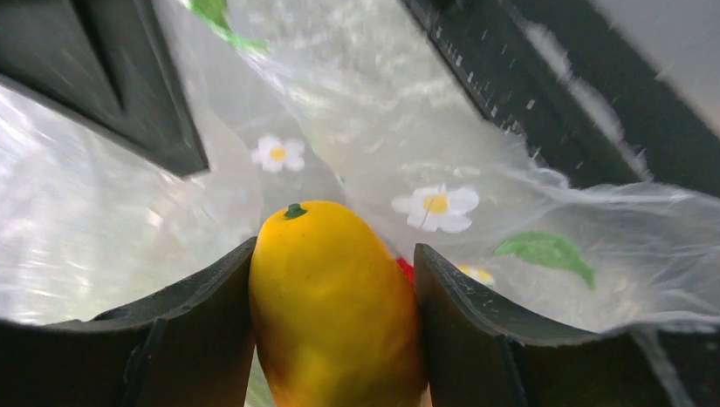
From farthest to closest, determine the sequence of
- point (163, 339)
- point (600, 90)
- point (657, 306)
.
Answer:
point (600, 90), point (657, 306), point (163, 339)

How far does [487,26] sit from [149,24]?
0.992 feet

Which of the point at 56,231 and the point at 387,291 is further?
the point at 56,231

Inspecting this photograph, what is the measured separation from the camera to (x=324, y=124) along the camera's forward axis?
0.401 metres

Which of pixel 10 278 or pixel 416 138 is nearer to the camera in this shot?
pixel 416 138

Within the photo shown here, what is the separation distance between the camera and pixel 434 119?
0.356 metres

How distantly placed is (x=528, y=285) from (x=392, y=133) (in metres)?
0.183

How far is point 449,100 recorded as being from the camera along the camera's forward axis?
354mm

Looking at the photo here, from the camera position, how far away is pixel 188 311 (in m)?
0.078

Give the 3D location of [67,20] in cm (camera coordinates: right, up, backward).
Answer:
(-10.4, 6.5, -13.2)

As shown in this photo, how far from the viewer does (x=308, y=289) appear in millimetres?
100

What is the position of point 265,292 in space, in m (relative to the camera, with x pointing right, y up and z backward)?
(-0.026, -0.025, -0.105)

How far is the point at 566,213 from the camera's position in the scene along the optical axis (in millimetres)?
301

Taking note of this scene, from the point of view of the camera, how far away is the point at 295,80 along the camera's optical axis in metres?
0.424

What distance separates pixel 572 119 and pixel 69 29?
329mm

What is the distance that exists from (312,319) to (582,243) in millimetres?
271

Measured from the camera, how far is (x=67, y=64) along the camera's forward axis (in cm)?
13.6

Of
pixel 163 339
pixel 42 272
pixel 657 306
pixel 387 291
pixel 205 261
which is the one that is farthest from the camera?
pixel 42 272

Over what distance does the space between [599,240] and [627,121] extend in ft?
0.313

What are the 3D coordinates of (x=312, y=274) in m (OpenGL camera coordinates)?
(-0.013, -0.019, -0.101)

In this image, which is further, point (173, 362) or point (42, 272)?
point (42, 272)

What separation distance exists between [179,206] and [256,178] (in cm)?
11.5

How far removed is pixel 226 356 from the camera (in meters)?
0.099
